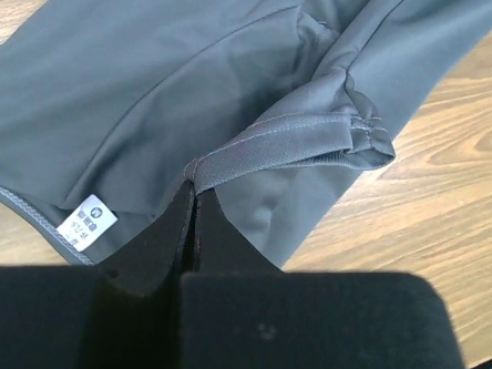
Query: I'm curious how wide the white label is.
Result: About 2.1 cm.
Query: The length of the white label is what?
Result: About 3.0 cm.
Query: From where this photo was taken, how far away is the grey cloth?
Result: About 27.5 cm.
